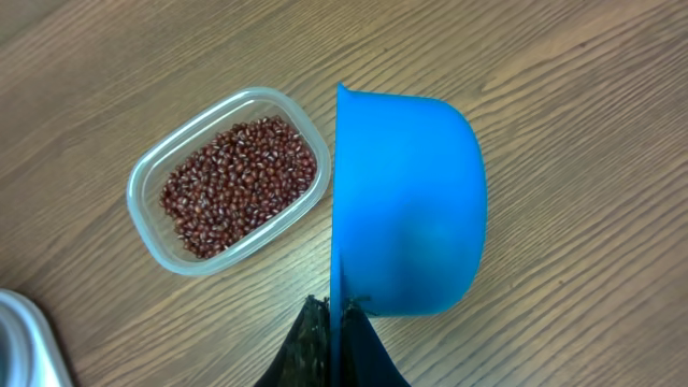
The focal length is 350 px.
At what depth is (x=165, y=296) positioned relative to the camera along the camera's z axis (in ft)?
1.097

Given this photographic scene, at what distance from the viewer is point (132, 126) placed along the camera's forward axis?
1.230ft

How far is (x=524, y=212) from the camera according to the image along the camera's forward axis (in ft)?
1.056

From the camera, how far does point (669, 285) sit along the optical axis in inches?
11.79

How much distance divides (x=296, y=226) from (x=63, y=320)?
9.69 inches

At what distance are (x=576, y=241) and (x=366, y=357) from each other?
0.327 metres

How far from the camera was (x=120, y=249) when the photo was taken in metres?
0.348

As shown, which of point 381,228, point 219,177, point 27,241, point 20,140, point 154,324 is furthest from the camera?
point 20,140

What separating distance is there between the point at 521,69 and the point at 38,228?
52.4 cm

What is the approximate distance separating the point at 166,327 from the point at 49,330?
0.357ft

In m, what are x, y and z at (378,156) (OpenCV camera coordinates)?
(0.011, -0.010, 0.097)

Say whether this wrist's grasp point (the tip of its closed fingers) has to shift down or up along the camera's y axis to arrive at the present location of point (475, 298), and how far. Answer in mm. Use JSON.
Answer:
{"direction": "down", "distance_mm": 60}

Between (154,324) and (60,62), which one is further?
(60,62)

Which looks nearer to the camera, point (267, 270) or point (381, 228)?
point (381, 228)

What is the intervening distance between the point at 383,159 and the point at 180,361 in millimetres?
323

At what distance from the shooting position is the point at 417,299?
0.099 metres

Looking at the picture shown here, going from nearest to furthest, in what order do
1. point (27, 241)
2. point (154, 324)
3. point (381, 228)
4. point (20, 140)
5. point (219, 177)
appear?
point (381, 228)
point (219, 177)
point (154, 324)
point (27, 241)
point (20, 140)

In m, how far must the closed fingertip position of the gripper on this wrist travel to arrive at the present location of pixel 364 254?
0.019

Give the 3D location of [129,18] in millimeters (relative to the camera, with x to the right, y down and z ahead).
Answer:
(-248, -203, 406)

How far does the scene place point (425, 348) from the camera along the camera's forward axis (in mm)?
306

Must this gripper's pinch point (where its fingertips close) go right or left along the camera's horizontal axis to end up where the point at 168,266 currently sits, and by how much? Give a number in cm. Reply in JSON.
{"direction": "left", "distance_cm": 13.1}

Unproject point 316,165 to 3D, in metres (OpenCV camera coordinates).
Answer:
(-0.021, -0.023, 0.298)

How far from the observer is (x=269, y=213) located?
29.4 centimetres

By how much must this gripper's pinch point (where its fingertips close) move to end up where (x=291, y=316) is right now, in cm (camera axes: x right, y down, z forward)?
(-4.5, 8.0, 22.6)

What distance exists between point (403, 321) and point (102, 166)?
34.6 cm

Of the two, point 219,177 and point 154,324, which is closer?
point 219,177

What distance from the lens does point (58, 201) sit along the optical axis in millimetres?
364
